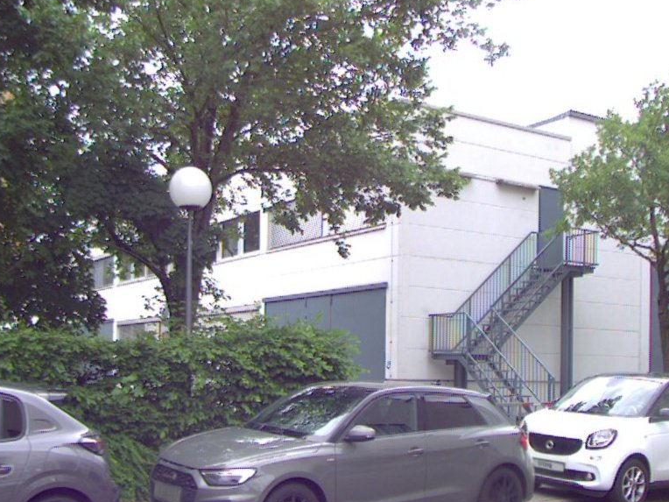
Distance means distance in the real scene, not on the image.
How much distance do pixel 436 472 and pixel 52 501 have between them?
3.72m

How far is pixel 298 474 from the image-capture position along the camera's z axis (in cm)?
735

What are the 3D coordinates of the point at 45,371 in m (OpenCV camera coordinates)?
(-3.14, 1.23, 9.07)

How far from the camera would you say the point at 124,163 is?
42.9 feet

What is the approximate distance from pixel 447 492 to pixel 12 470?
13.8ft

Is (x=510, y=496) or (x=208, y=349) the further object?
(x=208, y=349)

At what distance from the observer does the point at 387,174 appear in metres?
12.4

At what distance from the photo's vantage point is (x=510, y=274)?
22342mm

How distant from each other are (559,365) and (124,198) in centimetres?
1525

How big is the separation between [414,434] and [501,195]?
55.4 ft

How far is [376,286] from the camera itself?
2236 centimetres

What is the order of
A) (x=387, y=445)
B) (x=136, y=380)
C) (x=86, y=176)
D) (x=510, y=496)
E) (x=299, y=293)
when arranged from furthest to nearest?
1. (x=299, y=293)
2. (x=86, y=176)
3. (x=136, y=380)
4. (x=510, y=496)
5. (x=387, y=445)

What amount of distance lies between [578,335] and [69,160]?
1789cm

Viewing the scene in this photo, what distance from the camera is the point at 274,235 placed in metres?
27.3

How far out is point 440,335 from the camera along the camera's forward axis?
2241 cm

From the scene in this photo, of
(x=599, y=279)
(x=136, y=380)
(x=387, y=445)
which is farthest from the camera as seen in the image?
(x=599, y=279)

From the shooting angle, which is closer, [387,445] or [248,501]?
[248,501]

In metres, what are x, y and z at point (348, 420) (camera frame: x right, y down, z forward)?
(0.13, 1.46, 7.64)

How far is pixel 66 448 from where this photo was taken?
6.20 m

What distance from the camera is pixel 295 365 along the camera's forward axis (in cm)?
1081

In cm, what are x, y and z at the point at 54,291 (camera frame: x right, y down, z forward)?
(-475, 64, 1433)

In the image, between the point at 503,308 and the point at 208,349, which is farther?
the point at 503,308

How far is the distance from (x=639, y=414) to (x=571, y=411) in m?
0.78
